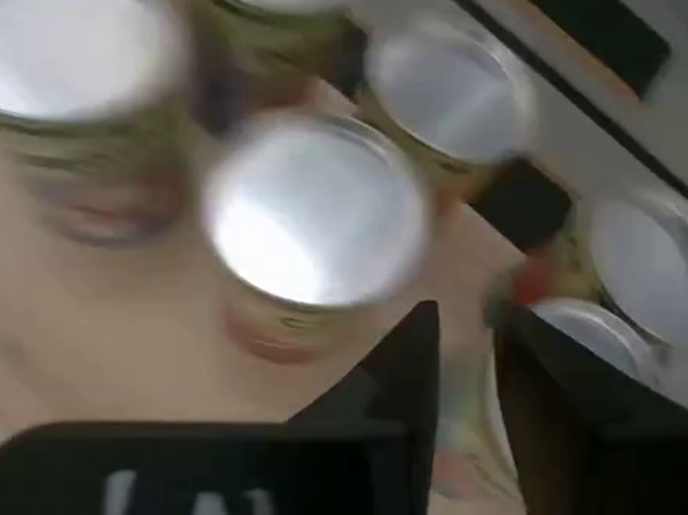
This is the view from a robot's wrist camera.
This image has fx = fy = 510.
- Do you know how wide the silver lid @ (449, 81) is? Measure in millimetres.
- 68 millimetres
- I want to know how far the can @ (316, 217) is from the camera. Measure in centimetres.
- 16.5 centimetres
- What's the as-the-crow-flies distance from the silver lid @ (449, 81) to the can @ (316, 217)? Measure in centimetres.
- 7.7 centimetres
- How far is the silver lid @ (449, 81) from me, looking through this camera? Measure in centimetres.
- 19.7 centimetres
